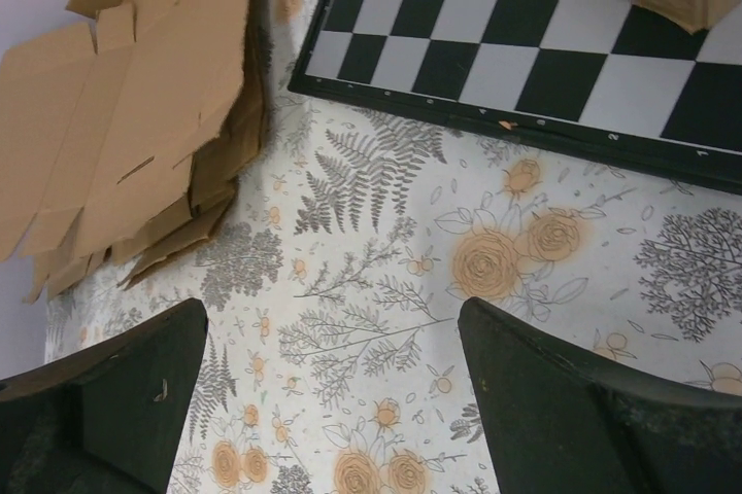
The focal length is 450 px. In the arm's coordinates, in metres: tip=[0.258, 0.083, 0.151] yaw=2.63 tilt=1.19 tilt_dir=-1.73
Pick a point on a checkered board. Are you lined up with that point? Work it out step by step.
Checkered board: at (624, 92)
Where the gripper would land if lowered straight down: (498, 317)
Offset right in the picture ≈ 0.077 m
Offset up in the picture ≈ 0.104 m
Picture right, in the arm's axes = (cos(yaw), sin(yaw)) = (cos(2.63), sin(2.63)) = (-0.872, 0.490)
Picture up, in the arm's axes = (-sin(yaw), cos(yaw)) = (-0.490, -0.872)
Move = offset right * picture right + offset up * picture up = 0.077 * (-0.872, 0.490) + 0.104 * (-0.490, -0.872) = (-0.118, -0.053) m
Target = tip + move = (0.258, 0.083) + (-0.118, -0.053) = (0.140, 0.030) m
Length of the move = sqrt((-0.118)^2 + (-0.053)^2) = 0.129 m
Lined up (within 0.02 m)? 0.129 >= 0.02, so no
